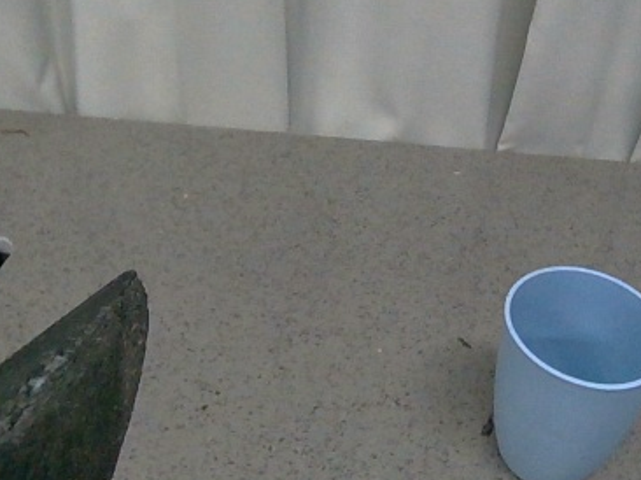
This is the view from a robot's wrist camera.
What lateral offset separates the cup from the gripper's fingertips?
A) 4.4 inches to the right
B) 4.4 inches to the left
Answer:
A) 4.4 inches to the right
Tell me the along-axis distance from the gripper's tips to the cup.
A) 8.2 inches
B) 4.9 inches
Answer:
A) 8.2 inches
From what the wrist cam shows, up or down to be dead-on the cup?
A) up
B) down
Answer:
B) down
